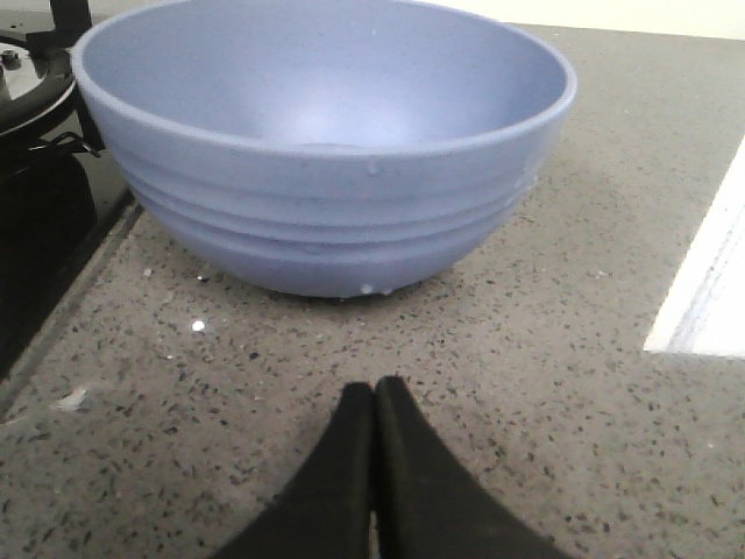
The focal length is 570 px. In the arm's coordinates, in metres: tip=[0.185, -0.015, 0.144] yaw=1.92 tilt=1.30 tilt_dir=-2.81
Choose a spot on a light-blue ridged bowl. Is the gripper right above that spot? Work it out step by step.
Light-blue ridged bowl: at (326, 151)
Spot straight below the gripper: (373, 513)
Error right in the image ≈ -0.013 m
Error up in the image ≈ 0.035 m
Image right, in the arm's axes = (cos(yaw), sin(yaw)) = (cos(1.92), sin(1.92)) = (-0.342, 0.940)
Image up, in the arm's axes = (-sin(yaw), cos(yaw)) = (-0.940, -0.342)
Move = error right × image right + error up × image up = -0.013 × (-0.342, 0.940) + 0.035 × (-0.940, -0.342) = (-0.028, -0.024) m
New position = tip + move = (0.185, -0.015) + (-0.028, -0.024) = (0.157, -0.039) m
Length of the move = √((-0.028)² + (-0.024)²) = 0.037 m
Lined up (within 0.02 m)? 0.037 ≥ 0.02, so no
